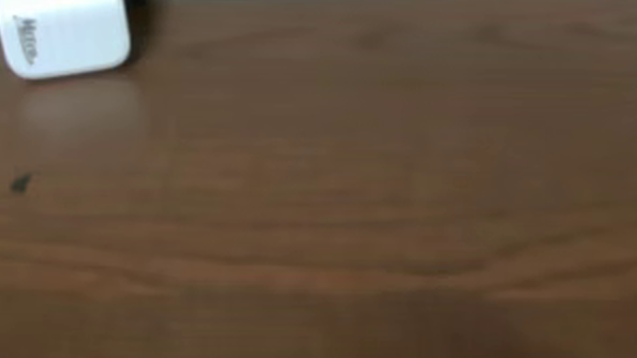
Input: In three-dimensional space, how far apart are the spot at (297, 206) and the spot at (627, 61)?
Output: ~26.6 cm
Input: I want to know how far the spot at (556, 226) is from the camera.
Output: ~35.1 cm
Input: Tell me the distance between the camera and the spot at (183, 245).
Output: ~35.1 cm
